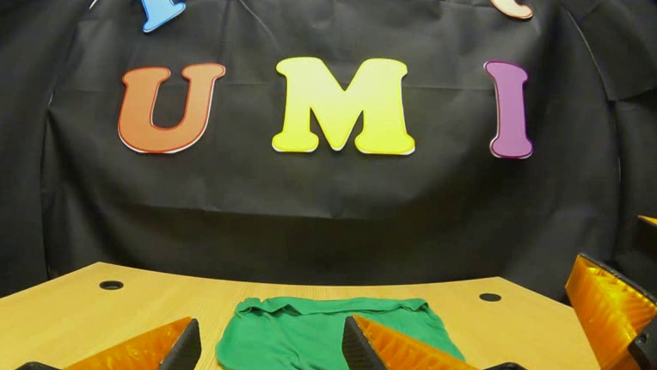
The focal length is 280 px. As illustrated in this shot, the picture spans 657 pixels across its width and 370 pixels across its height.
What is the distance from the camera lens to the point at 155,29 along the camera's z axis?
541mm

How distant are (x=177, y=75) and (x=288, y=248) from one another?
1.812 feet

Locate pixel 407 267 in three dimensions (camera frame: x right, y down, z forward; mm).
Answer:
(200, 223, 632)

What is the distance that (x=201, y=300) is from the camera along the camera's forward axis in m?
0.413

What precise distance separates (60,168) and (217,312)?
61.4cm

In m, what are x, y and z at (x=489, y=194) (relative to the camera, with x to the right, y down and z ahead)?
(0.424, 0.024, 0.632)

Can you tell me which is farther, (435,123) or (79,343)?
(435,123)

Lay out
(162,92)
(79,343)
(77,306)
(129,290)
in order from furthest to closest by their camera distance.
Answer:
(162,92)
(129,290)
(77,306)
(79,343)

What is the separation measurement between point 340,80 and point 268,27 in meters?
0.246

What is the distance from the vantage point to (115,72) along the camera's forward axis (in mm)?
521

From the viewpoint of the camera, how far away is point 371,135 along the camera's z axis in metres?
0.615

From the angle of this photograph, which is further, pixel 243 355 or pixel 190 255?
pixel 190 255

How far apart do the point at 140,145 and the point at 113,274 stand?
13.92 inches

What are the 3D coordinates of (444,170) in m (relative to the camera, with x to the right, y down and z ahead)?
(0.277, -0.038, 0.616)

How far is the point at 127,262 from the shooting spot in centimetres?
53.8

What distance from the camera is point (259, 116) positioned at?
593mm

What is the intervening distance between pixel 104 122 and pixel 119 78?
0.148m

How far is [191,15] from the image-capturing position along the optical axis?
0.558 m

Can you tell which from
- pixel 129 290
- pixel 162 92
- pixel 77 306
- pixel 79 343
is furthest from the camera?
pixel 162 92

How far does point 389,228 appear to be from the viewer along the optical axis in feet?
2.049

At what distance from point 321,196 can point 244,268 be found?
0.256 metres

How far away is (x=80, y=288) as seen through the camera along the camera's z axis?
32.6 cm
